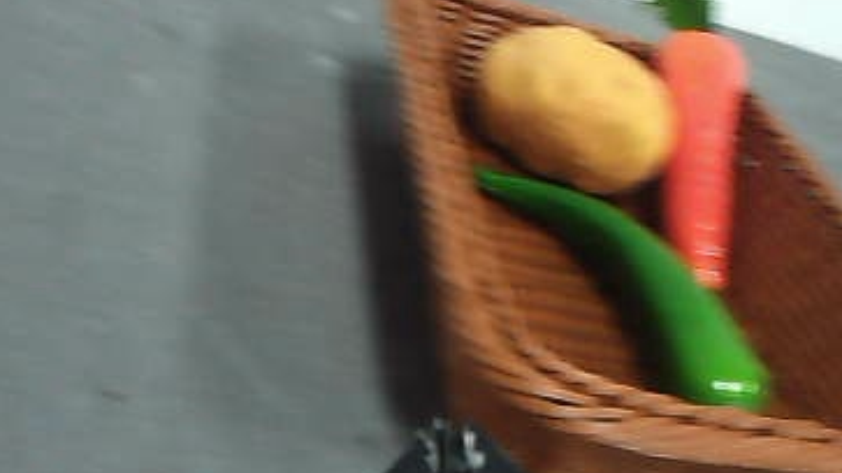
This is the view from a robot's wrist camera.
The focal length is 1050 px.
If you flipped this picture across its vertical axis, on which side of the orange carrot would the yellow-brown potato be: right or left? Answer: right
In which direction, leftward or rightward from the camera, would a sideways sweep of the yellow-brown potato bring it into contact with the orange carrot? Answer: rightward
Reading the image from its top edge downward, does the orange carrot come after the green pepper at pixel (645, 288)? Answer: no
